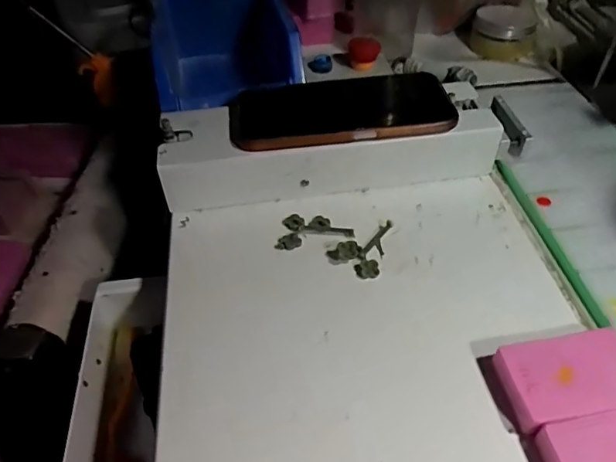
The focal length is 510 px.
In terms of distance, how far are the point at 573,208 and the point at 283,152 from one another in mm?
214

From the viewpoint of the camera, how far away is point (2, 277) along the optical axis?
0.457 m

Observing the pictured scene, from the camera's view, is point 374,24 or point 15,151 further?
point 15,151

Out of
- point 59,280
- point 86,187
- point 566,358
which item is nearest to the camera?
point 566,358

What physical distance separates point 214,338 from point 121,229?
0.623 feet

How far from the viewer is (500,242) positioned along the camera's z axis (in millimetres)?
357

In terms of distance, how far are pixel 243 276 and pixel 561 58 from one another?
0.402 m

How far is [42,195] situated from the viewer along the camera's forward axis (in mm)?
575

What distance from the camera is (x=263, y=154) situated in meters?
0.364

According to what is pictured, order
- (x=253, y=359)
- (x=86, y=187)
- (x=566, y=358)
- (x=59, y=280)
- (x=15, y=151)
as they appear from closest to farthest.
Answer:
(x=566, y=358)
(x=253, y=359)
(x=59, y=280)
(x=86, y=187)
(x=15, y=151)

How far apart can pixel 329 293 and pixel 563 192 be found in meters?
0.195

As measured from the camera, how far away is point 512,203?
0.388 metres

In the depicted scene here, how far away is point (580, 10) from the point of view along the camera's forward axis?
1.902ft

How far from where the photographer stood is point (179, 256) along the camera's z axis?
14.76 inches

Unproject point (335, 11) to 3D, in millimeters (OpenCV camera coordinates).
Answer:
(30, -240, 558)

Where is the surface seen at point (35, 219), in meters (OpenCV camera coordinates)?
(-0.293, -0.013, 0.553)

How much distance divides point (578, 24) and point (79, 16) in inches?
29.32

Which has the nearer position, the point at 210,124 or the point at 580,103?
the point at 210,124

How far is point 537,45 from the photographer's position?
0.549 metres

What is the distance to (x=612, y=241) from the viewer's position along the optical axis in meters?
0.345

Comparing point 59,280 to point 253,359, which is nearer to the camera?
point 253,359

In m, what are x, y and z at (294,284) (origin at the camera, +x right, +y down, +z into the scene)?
(-0.010, 0.038, 0.359)

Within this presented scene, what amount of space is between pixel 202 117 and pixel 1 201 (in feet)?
0.992
